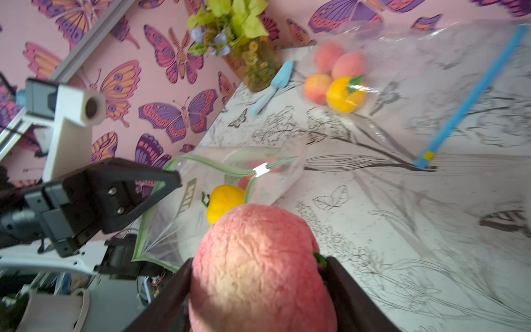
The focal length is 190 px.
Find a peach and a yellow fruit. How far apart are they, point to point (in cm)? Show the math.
Peach: pixel (318, 82), depth ≈ 41.2 cm
Yellow fruit: pixel (343, 101), depth ≈ 36.9 cm
Offset across the image ≈ 6.5 cm
Depth offset = 41.2 - 36.9 = 4.3 cm
Total distance = √(offset across the image² + depth offset²) = √(6.5² + 4.3²) = 7.8 cm
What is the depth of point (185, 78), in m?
0.697
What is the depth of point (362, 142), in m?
0.364
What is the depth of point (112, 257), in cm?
40.1
